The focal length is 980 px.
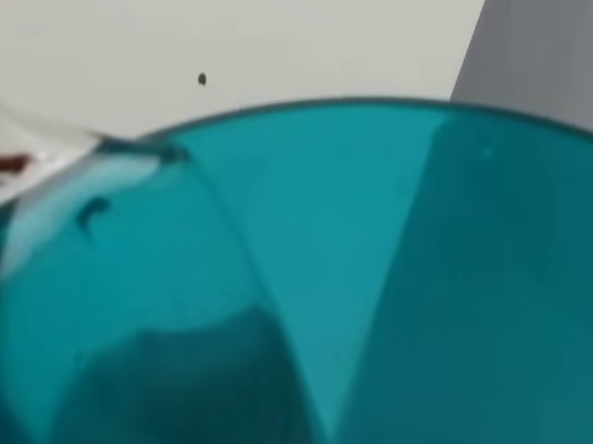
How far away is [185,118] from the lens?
0.287 m

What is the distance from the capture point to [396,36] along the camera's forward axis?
37.0 centimetres

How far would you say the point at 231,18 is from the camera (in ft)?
0.963

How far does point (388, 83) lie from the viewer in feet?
1.226

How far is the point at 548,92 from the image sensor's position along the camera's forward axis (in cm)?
56.0

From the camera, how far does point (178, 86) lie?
0.925 feet

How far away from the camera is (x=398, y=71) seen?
377mm

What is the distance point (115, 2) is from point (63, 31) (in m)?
0.018

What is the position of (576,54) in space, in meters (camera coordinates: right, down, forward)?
(0.160, -0.096, 0.558)

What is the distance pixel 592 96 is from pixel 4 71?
39.1 cm

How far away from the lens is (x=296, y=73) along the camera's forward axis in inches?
12.79

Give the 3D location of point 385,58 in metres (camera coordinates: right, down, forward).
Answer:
(0.033, -0.061, 0.368)

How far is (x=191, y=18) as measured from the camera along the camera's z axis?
0.280 m

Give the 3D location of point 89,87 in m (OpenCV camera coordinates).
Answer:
(-0.053, -0.034, 0.257)

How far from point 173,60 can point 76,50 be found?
3.5 centimetres
